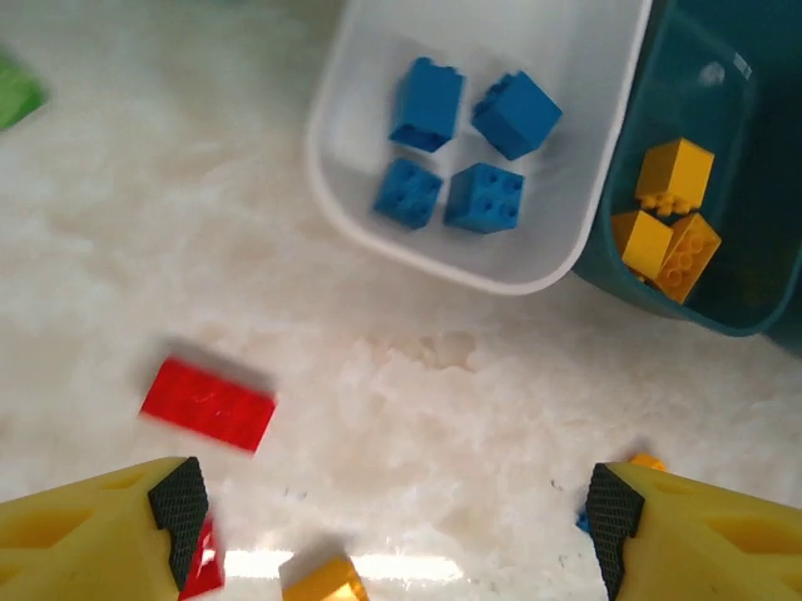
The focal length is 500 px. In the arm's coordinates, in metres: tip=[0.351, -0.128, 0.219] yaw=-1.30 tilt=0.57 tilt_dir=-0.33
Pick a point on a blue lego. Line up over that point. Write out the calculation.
Blue lego: pixel (516, 115)
Spot straight below the gripper: (273, 365)
Gap right in the picture ≈ 0.138 m
Gap up in the picture ≈ 0.150 m
Picture right, in the arm's axes = (cos(yaw), sin(yaw)) = (cos(-1.30), sin(-1.30)) = (0.267, -0.964)
Picture up, in the arm's axes = (-sin(yaw), cos(yaw)) = (0.964, 0.267)
Move = gap right × picture right + gap up × picture up = 0.138 × (0.267, -0.964) + 0.150 × (0.964, 0.267) = (0.181, -0.093) m
Target = tip + move = (0.351, -0.128) + (0.181, -0.093) = (0.532, -0.221) m
Length of the move = √(0.181² + (-0.093)²) = 0.203 m
Lined up to begin with (within 0.02 m)? 0.203 ≥ 0.02, so no
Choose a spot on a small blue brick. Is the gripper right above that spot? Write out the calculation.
Small blue brick: pixel (410, 188)
Spot straight below the gripper: (273, 365)
Gap right in the picture ≈ 0.074 m
Gap up in the picture ≈ 0.104 m
Picture right, in the arm's axes = (cos(yaw), sin(yaw)) = (cos(-1.30), sin(-1.30)) = (0.267, -0.964)
Picture up, in the arm's axes = (-sin(yaw), cos(yaw)) = (0.964, 0.267)
Move = gap right × picture right + gap up × picture up = 0.074 × (0.267, -0.964) + 0.104 × (0.964, 0.267) = (0.120, -0.044) m
Target = tip + move = (0.351, -0.128) + (0.120, -0.044) = (0.471, -0.172) m
Length of the move = √(0.120² + (-0.044)²) = 0.128 m
Lined up (within 0.02 m)? 0.128 ≥ 0.02, so no
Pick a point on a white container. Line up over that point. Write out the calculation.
White container: pixel (578, 46)
Spot straight below the gripper: (273, 365)
Gap right in the picture ≈ 0.198 m
Gap up in the picture ≈ 0.212 m
Picture right, in the arm's axes = (cos(yaw), sin(yaw)) = (cos(-1.30), sin(-1.30)) = (0.267, -0.964)
Picture up, in the arm's axes = (-sin(yaw), cos(yaw)) = (0.964, 0.267)
Move = gap right × picture right + gap up × picture up = 0.198 × (0.267, -0.964) + 0.212 × (0.964, 0.267) = (0.257, -0.134) m
Target = tip + move = (0.351, -0.128) + (0.257, -0.134) = (0.608, -0.262) m
Length of the move = √(0.257² + (-0.134)²) = 0.290 m
Lined up to begin with (within 0.02 m)? 0.290 ≥ 0.02, so no
